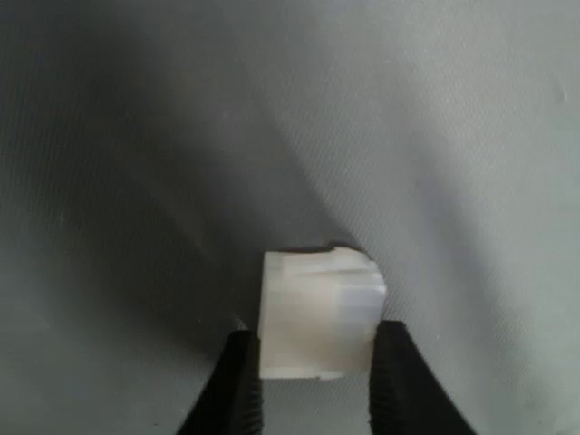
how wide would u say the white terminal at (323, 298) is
I'd estimate 2.5 cm.
